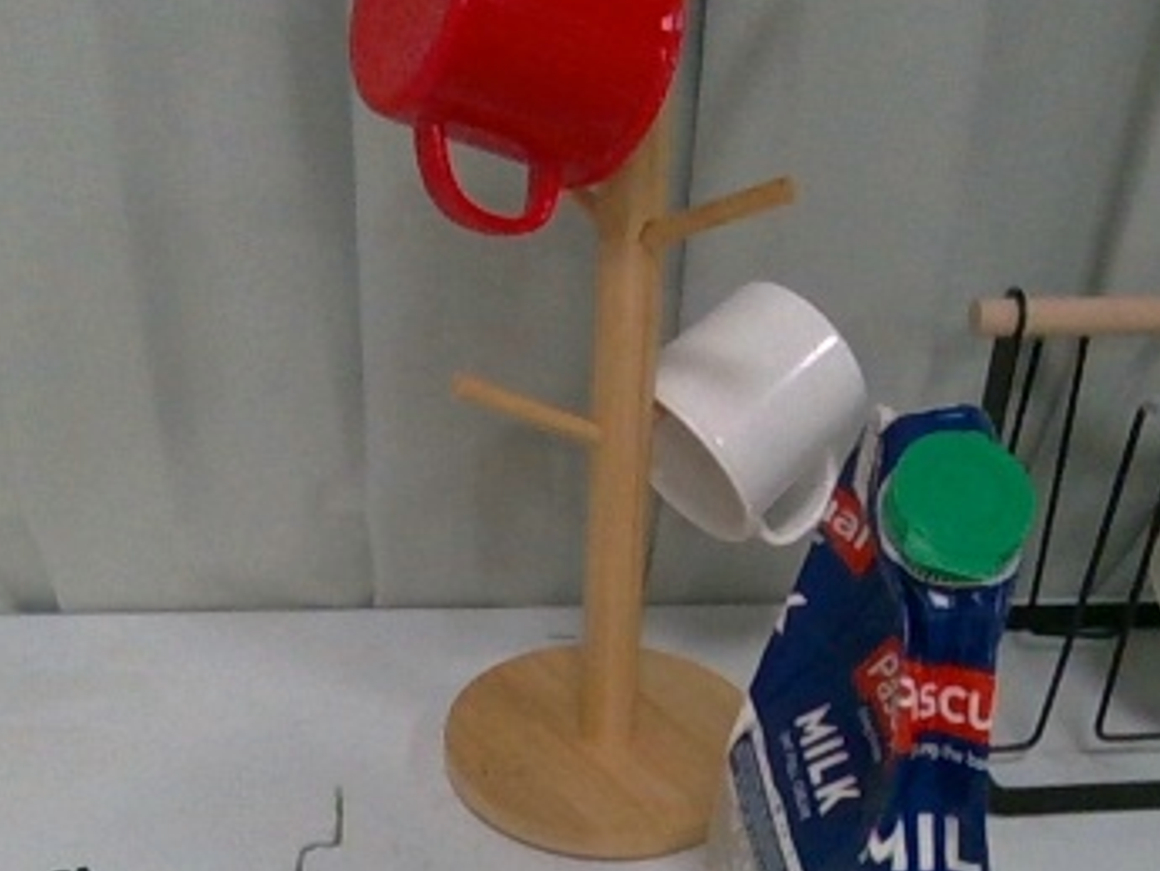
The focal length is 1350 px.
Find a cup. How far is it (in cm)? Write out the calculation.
Location: (516, 25)
Endpoints: (353, 9), (657, 109)
Size in pixels = √((657 − 353)² + (109 − 9)²) = 320 px
Real size ≈ 8.6 cm
Depth = focal length × real size ÷ size in pixels = 1350 × 8.6 ÷ 320 = 36.3 cm
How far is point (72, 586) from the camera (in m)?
0.601
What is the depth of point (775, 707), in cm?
35.7
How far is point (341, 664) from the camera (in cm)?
58.6
